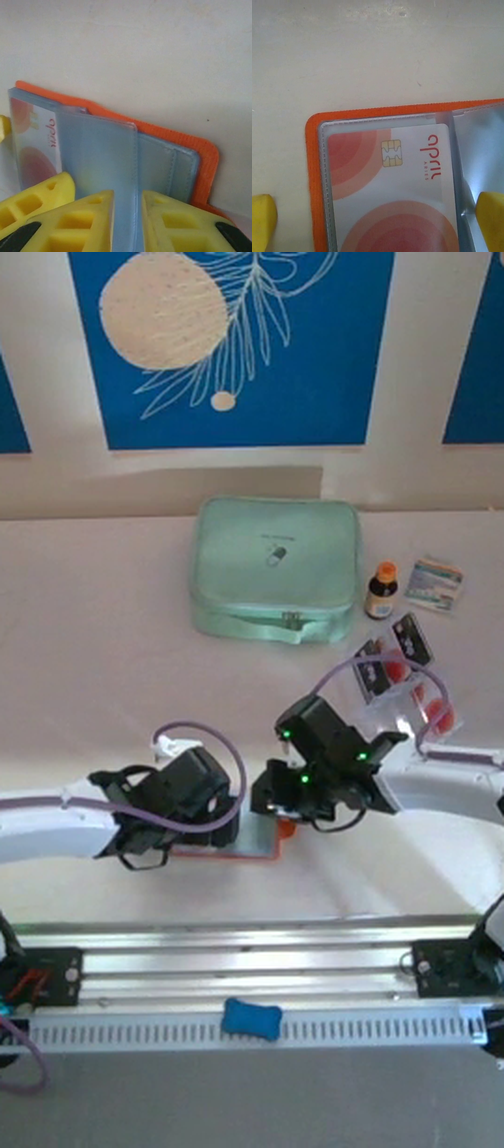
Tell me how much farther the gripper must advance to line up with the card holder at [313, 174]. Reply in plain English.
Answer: Roughly 0.006m.
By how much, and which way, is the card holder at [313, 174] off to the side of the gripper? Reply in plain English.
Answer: Looks like 0.028m left.
